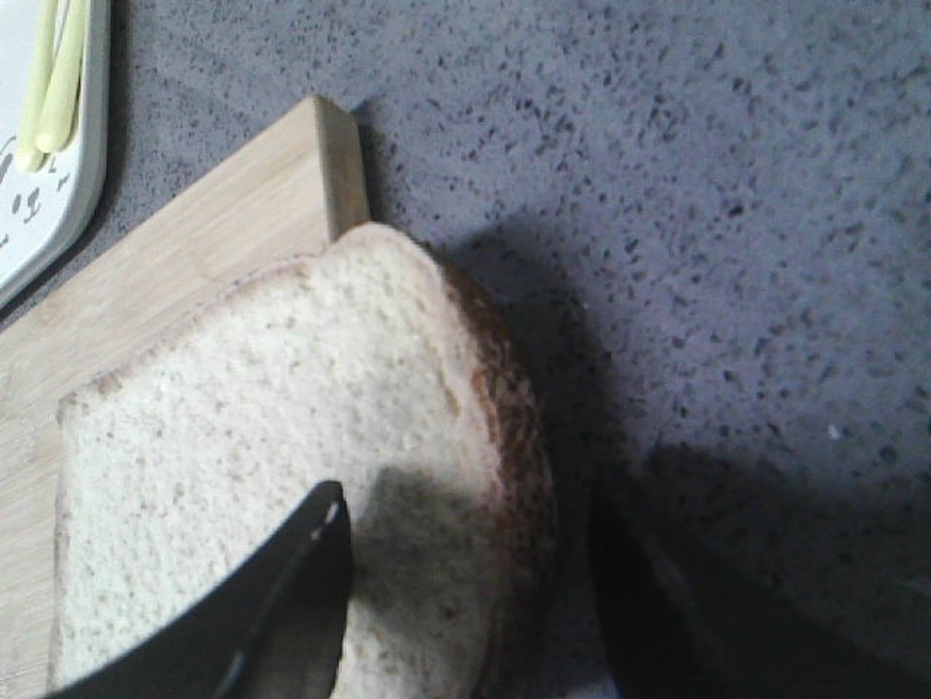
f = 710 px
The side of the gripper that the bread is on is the left.
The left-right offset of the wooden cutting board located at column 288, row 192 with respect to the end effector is five centimetres to the left.
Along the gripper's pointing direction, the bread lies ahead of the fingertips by three centimetres.
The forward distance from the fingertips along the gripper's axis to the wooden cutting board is ten centimetres.
